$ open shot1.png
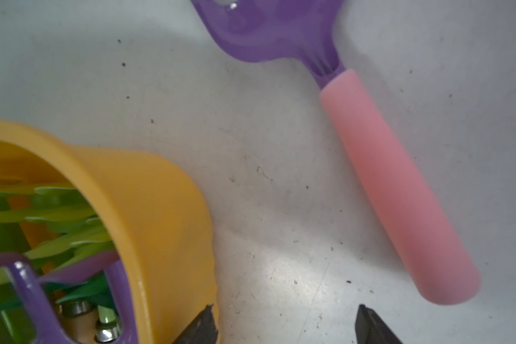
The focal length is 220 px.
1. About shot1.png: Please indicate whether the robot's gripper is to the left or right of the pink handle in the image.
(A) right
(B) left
B
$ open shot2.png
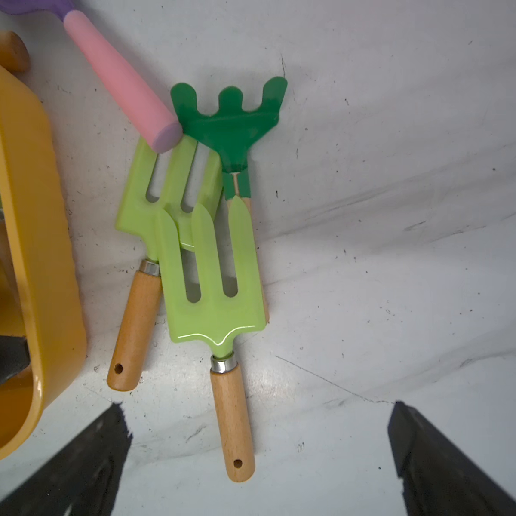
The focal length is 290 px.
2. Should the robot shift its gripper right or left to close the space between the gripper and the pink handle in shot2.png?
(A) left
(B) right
A
